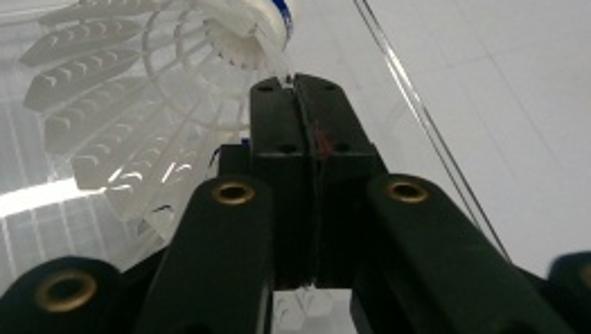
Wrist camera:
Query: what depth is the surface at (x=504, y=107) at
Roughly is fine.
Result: It's roughly 28 centimeters from the lens.
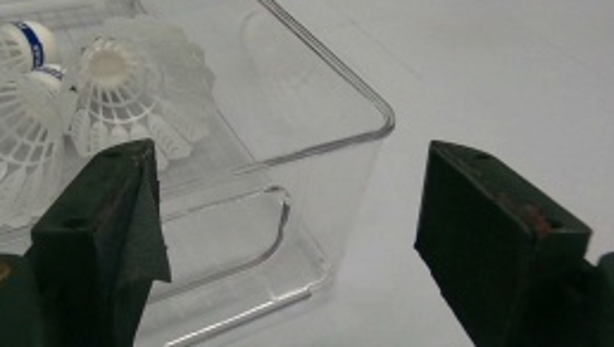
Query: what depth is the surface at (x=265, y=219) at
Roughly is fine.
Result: It's roughly 16 centimeters from the lens.
